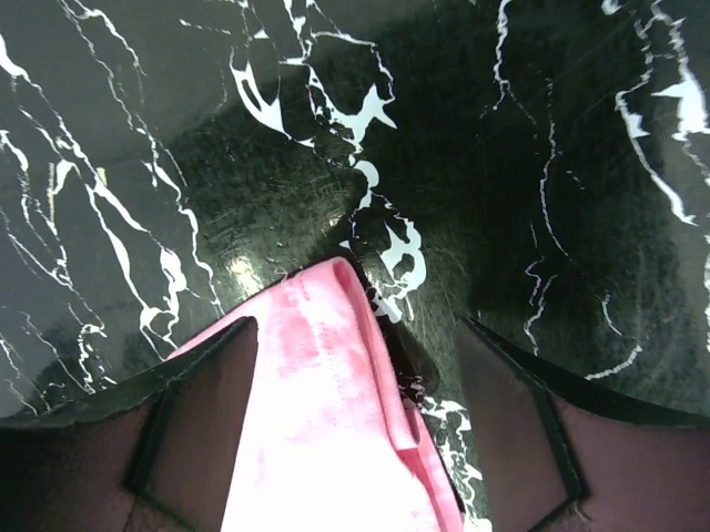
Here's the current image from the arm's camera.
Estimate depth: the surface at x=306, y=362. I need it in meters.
From the lens, the surface at x=306, y=362 is about 0.171 m away.
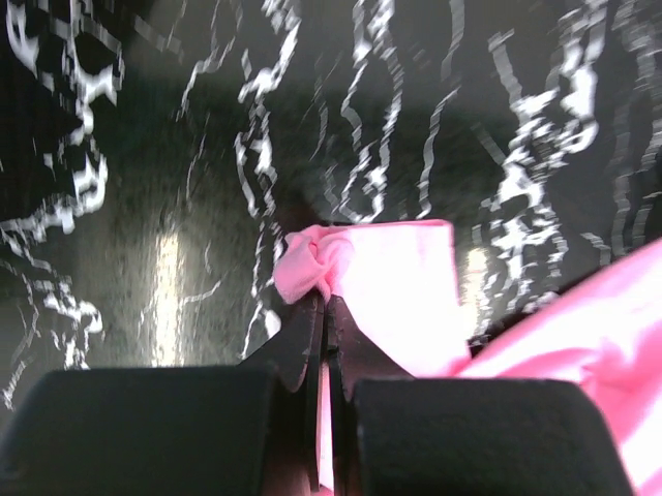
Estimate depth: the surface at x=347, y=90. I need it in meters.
From the lens, the surface at x=347, y=90 is about 0.223 m away.
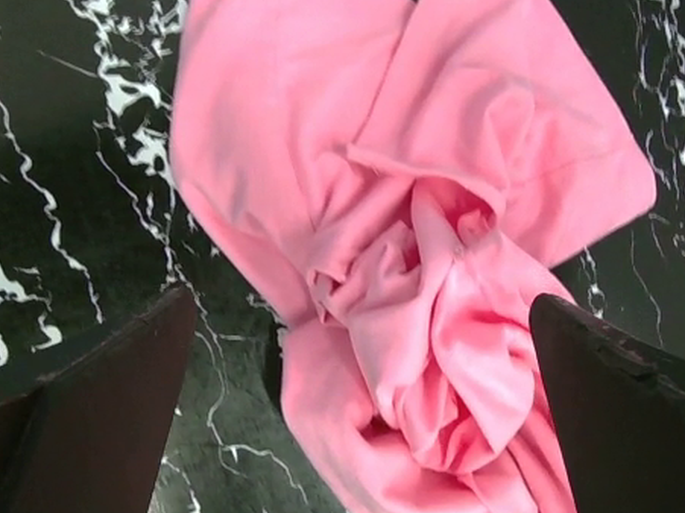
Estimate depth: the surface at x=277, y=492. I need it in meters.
From the lens, the surface at x=277, y=492 is about 0.341 m away.
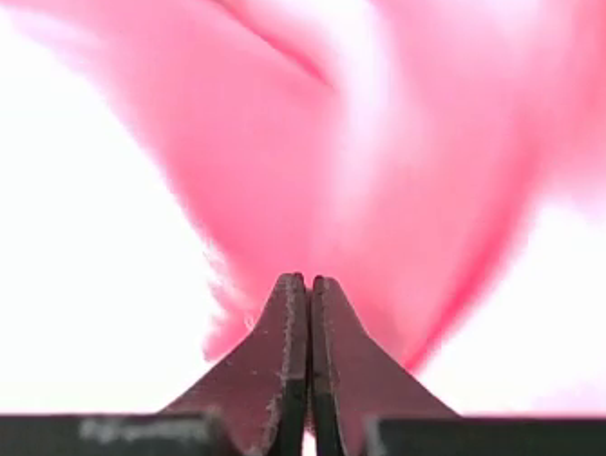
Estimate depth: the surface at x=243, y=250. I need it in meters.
From the lens, the surface at x=243, y=250 is about 0.239 m away.
